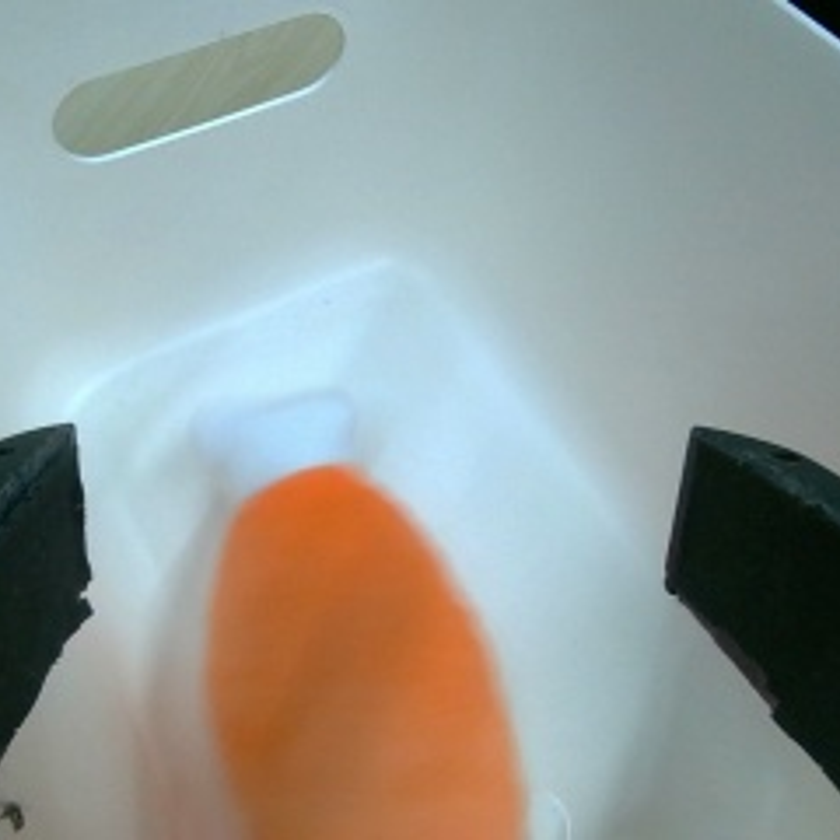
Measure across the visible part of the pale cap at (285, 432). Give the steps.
Real span ≈ 5.3 cm
Endpoints: (208, 460), (353, 409)
Span in the image = √((353 − 208)² + (460 − 409)²) = 154 px
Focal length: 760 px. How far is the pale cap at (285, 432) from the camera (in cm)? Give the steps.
Depth = focal length × real span ÷ span in the image = 760 × 5.3 ÷ 154 = 26.2 cm
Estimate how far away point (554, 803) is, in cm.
21.7
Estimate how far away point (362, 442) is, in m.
0.261
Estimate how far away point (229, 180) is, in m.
0.230
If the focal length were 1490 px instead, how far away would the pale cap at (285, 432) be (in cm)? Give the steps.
Depth = focal length × real span ÷ span in the image = 1490 × 5.3 ÷ 154 = 51.3 cm
